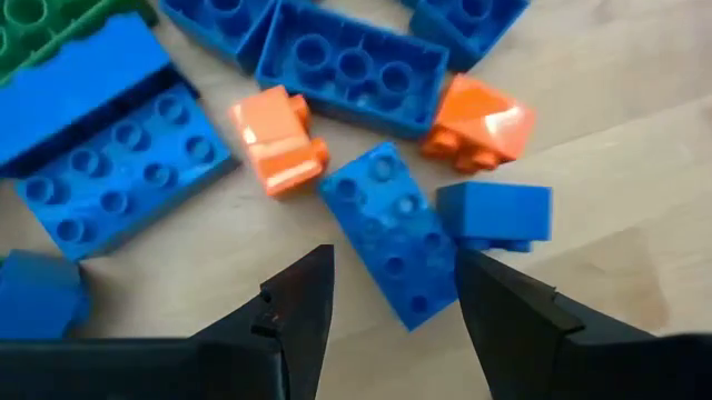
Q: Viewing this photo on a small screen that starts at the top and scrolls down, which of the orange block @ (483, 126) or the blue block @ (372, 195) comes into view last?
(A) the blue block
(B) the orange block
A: A
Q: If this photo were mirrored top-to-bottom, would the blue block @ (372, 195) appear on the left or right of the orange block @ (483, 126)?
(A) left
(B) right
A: A
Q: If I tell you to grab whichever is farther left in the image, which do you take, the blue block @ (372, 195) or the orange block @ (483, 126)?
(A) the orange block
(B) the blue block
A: B
